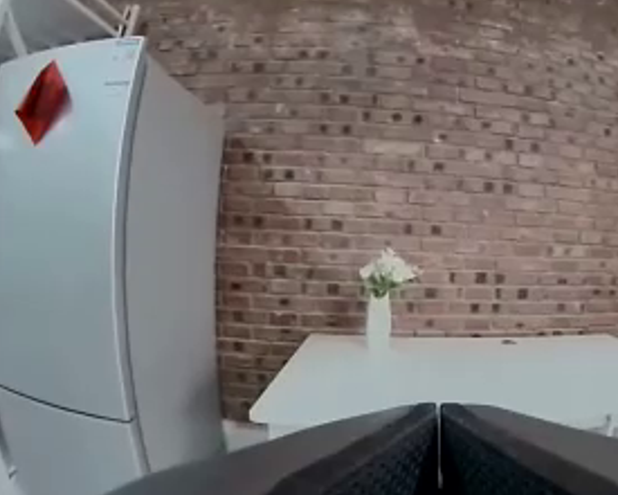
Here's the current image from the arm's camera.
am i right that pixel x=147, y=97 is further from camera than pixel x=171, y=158 nope
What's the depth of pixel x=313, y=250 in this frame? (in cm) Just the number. 127.8
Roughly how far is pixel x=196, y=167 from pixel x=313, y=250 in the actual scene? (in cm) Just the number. 48.5
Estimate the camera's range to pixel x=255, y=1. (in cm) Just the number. 130.4
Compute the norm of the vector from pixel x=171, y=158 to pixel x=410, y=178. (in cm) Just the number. 77.7
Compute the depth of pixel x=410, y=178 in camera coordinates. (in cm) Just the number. 119.1
